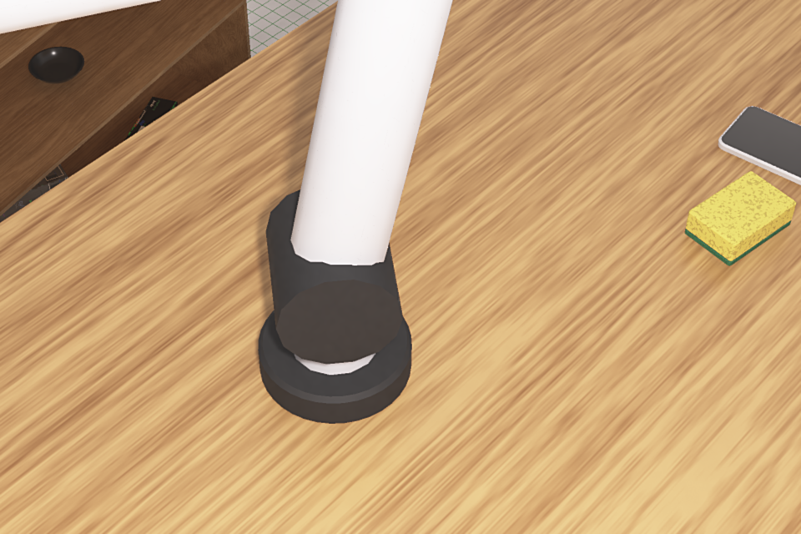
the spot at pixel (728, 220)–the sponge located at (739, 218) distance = 0.01 m
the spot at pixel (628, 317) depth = 1.31 m
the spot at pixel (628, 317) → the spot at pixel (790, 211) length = 0.20 m
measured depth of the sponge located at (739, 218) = 1.36 m
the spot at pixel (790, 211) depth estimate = 1.37 m
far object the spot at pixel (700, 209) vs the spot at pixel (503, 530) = the spot at pixel (700, 209)
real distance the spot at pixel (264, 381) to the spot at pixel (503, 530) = 0.24 m
